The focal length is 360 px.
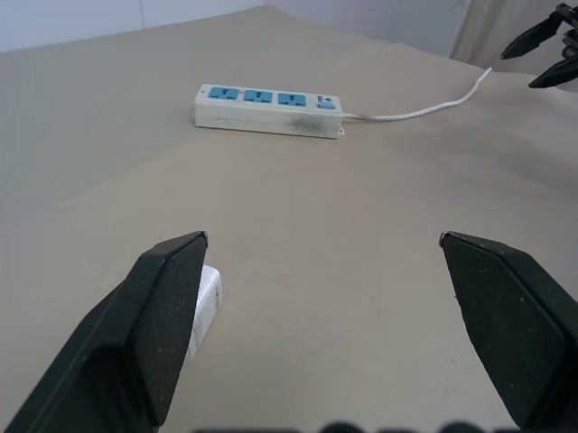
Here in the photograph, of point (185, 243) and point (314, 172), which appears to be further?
point (314, 172)

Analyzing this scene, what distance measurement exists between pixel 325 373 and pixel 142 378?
0.557 ft

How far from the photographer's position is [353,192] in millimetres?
350

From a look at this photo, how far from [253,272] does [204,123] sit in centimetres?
22.4

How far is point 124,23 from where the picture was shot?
26.51 inches

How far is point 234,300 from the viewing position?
0.243 meters

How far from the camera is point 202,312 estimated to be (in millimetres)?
207

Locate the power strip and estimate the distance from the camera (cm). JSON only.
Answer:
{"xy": [268, 109], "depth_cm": 40.1}

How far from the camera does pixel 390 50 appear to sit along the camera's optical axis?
0.726m

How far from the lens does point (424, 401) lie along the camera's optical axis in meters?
0.201

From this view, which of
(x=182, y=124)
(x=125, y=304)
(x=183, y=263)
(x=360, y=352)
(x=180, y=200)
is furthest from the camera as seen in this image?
(x=182, y=124)

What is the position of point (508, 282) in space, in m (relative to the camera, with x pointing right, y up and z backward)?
(0.045, -0.013, -0.072)

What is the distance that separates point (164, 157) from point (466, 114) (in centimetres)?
42.1

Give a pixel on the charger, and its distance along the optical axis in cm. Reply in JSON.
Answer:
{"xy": [206, 298], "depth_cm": 20.4}

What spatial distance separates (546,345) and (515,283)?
13mm

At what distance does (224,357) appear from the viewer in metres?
0.213

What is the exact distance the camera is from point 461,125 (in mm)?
482

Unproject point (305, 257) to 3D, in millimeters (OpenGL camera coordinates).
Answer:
(13, -31, -279)

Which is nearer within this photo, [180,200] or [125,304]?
[125,304]
